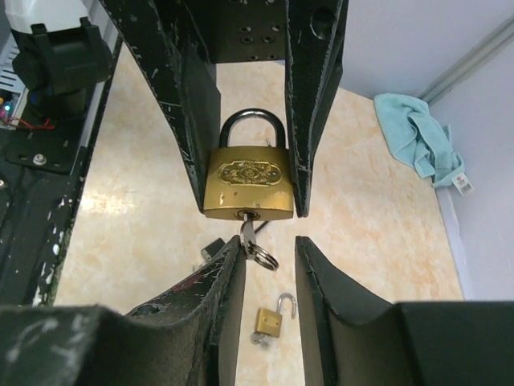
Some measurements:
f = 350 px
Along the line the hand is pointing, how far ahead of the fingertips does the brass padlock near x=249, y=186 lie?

12 millimeters in the pointing direction.

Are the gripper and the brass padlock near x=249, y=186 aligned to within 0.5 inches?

no

